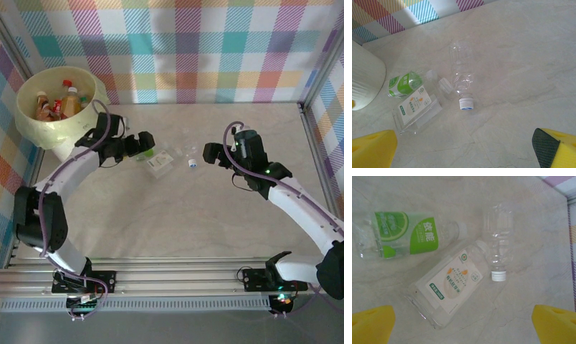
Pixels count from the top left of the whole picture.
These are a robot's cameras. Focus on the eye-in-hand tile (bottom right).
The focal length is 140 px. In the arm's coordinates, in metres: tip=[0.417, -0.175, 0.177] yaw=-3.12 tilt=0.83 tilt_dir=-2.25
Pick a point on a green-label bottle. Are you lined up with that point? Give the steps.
Green-label bottle: at (405, 233)
Where the gripper would land if it went straight down: (416, 297)
Offset right in the picture: about -0.020 m
Offset up in the picture: about 0.079 m
Picture right, in the arm's axes = (cos(yaw), sin(yaw)) = (cos(-3.12), sin(-3.12)) = (-1.000, -0.022)
Picture up, in the arm's axes = (-sin(yaw), cos(yaw)) = (0.022, -1.000)
Move = offset right * picture right + offset up * picture up = -0.020 * (-1.000, -0.022) + 0.079 * (0.022, -1.000) = (0.022, -0.079) m
Goal = tip + move = (0.417, -0.175) + (0.022, -0.079) = (0.439, -0.254) m
Distance to move = sqrt(0.022^2 + (-0.079)^2) = 0.082 m
Lined up (within 0.02 m)? 0.082 >= 0.02, so no
